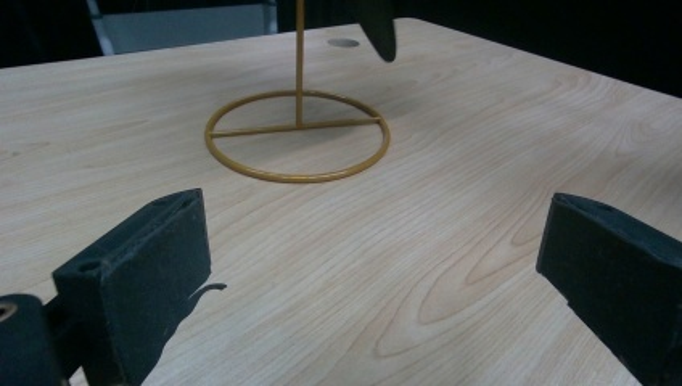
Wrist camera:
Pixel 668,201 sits 27 cm from the camera.
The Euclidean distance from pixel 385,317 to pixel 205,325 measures 9 cm.
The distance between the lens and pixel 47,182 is 24 cm.
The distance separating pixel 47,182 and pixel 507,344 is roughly 30 cm.
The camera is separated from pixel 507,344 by 16 cm.
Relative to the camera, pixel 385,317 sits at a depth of 17 cm.
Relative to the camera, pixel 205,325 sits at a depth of 16 cm.
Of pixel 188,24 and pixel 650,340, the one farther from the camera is pixel 188,24.
